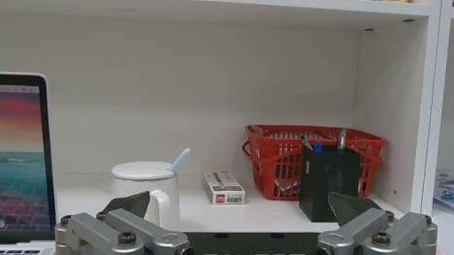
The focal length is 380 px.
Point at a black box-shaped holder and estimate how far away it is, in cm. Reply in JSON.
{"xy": [330, 167], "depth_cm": 57.7}
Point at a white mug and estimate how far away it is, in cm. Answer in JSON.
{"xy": [153, 177], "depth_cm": 45.7}
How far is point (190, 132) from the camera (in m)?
0.82
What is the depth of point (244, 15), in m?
0.67
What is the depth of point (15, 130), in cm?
40.8
